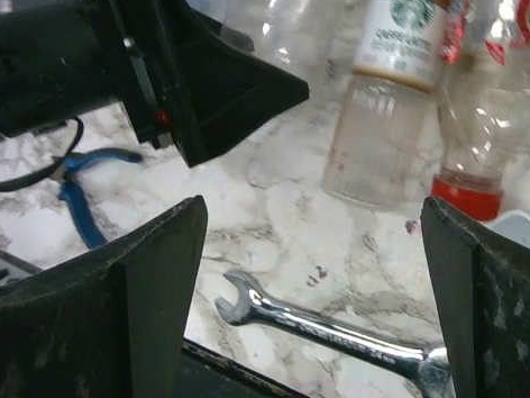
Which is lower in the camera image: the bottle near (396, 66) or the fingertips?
In the camera image, the fingertips appear lower than the bottle near (396, 66).
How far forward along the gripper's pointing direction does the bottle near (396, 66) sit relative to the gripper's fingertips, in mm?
Approximately 119 mm.
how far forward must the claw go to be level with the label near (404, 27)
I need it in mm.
Close to 135 mm.
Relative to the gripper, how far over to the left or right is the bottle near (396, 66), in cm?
Approximately 4.6 cm to the right.
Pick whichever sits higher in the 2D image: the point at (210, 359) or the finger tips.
In the 2D image, the finger tips appear higher than the point at (210, 359).
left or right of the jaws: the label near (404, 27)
I'm going with right.
